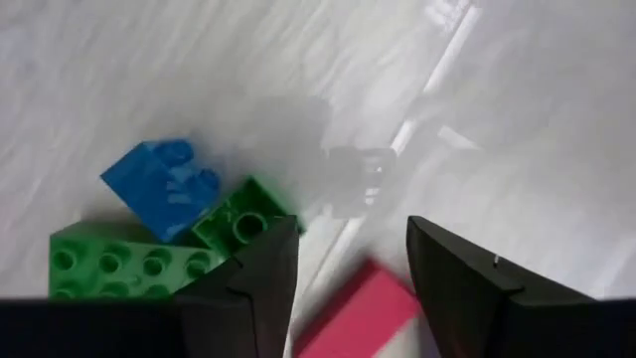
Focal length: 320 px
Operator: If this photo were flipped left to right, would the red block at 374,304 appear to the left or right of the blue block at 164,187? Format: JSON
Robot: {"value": "left"}
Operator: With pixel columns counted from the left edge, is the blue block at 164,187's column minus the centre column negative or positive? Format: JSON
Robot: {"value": "negative"}
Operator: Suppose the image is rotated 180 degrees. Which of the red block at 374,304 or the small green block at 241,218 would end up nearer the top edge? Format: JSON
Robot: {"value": "the red block"}
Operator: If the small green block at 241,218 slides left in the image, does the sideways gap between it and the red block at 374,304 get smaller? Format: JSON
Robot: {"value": "no"}
